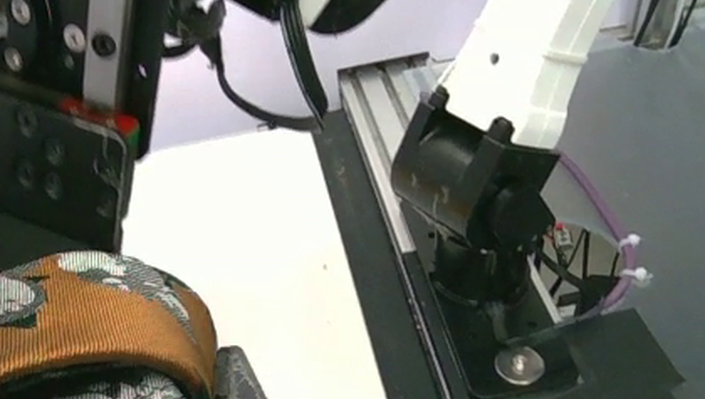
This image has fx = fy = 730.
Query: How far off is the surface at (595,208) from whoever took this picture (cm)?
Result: 60.1 cm
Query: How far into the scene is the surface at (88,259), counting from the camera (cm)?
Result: 10.7 cm
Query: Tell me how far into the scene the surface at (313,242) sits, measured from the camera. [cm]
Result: 59.7 cm
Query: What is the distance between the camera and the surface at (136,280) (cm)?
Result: 10.4 cm
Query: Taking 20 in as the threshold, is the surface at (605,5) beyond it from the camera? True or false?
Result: False
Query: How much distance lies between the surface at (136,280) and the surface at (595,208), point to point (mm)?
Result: 541 mm
